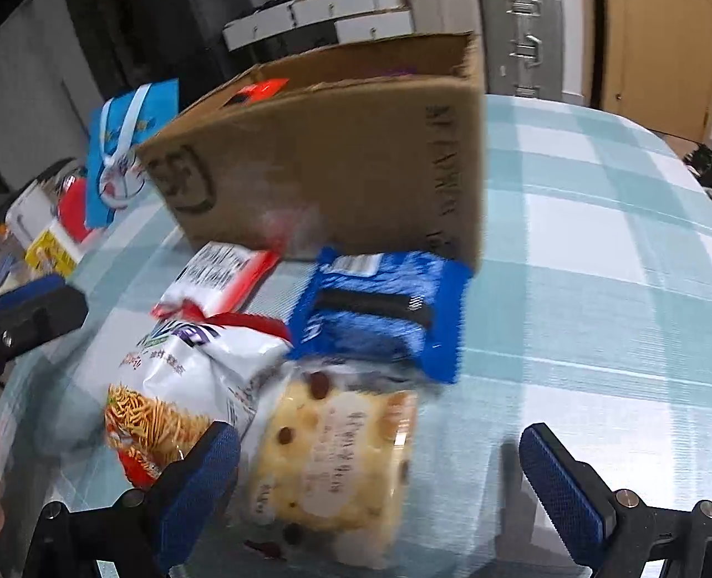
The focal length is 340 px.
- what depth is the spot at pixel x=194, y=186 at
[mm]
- about 194 millimeters
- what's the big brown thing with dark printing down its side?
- a cardboard box
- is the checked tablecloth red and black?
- no, it's light blue-green and white.
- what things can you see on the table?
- a cardboard box and some packaged snacks
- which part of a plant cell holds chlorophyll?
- the chloroplast
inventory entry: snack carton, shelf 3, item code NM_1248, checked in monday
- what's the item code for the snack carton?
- the item code is NM_1248.
